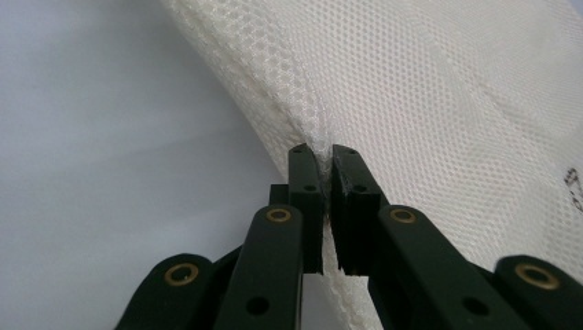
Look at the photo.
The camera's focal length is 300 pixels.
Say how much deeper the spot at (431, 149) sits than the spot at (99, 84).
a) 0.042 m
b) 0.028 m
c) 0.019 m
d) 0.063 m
d)
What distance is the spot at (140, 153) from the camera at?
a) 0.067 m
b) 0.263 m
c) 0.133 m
c)
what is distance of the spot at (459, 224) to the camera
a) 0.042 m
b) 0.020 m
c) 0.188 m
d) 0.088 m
c)
